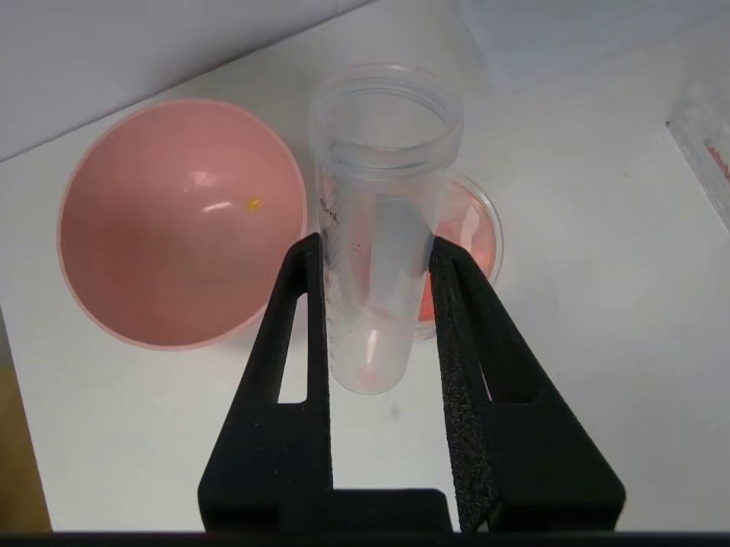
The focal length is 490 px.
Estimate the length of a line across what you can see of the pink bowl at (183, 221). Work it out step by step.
Real span ≈ 14.8 cm
Opposite edges: (118, 336), (239, 108)
Apparent span = √((239 − 118)² + (336 − 108)²) = 258 px
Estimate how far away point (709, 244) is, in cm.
31.3
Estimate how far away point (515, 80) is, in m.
0.347
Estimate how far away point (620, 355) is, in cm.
30.8
